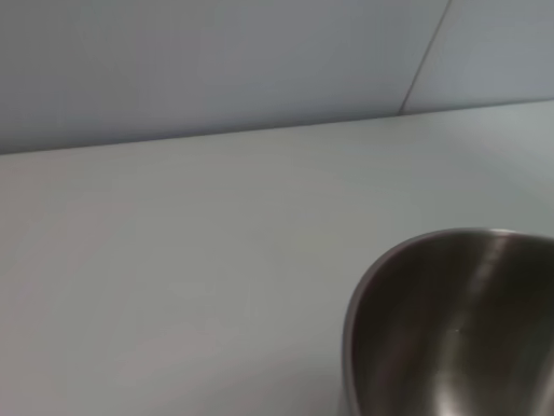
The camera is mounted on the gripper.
Question: i need the depth for the bowl at (489, 347)
1. 30 cm 2. 11 cm 3. 18 cm 4. 49 cm
Answer: 1

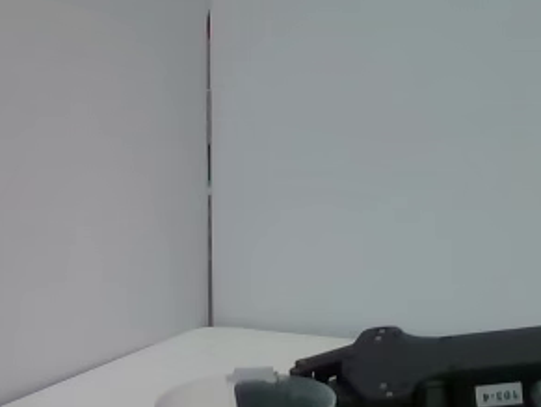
Question: i need the depth for the surface at (350, 134)
1. 90 cm 2. 163 cm
Answer: 1

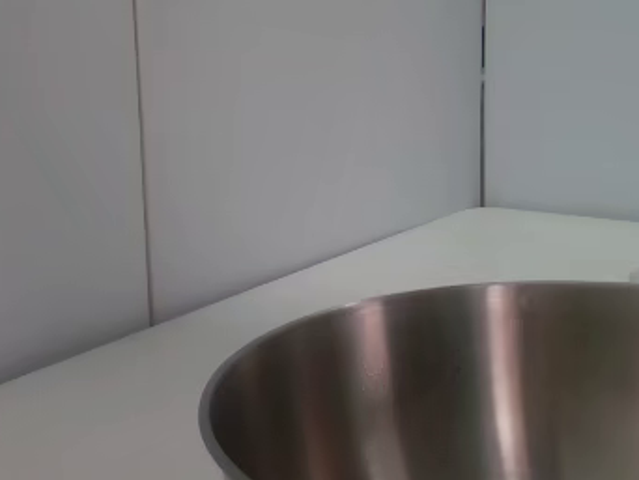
Question: i need the depth for the bowl at (587, 462)
1. 27 cm 2. 41 cm
Answer: 2

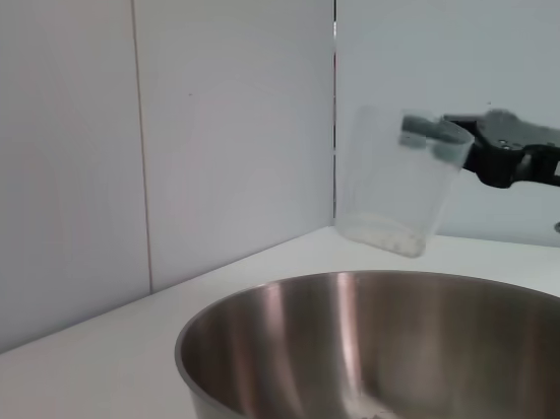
Question: i need the depth for the surface at (152, 383)
1. 88 cm 2. 23 cm 3. 45 cm 4. 169 cm
Answer: 3

